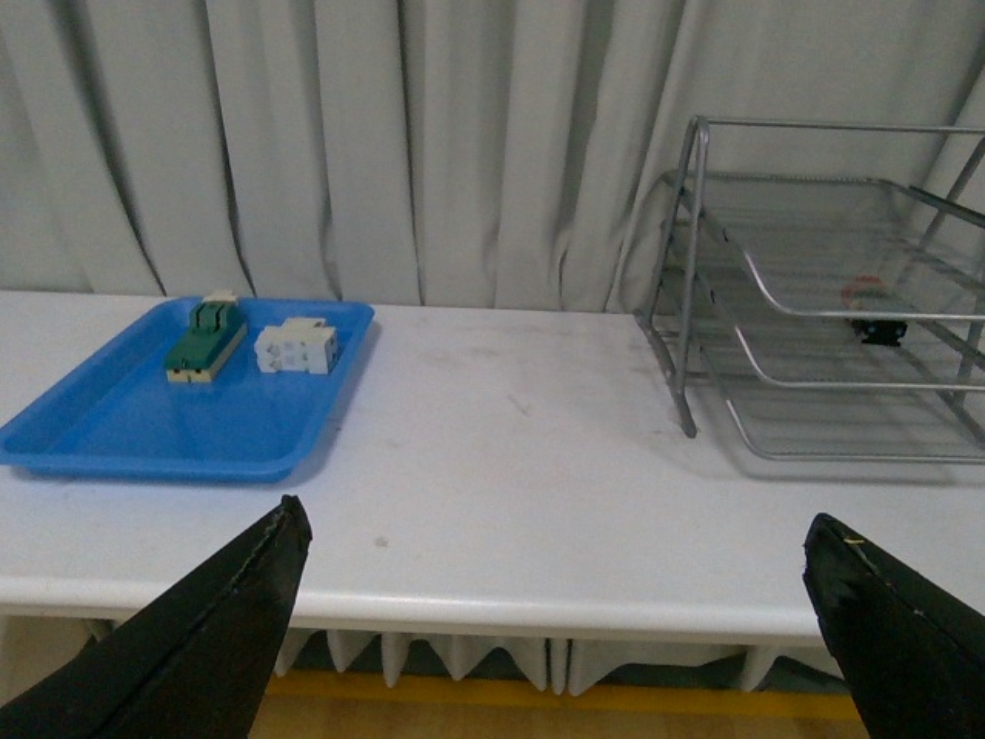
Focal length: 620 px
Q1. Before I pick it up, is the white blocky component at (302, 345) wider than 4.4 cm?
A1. Yes

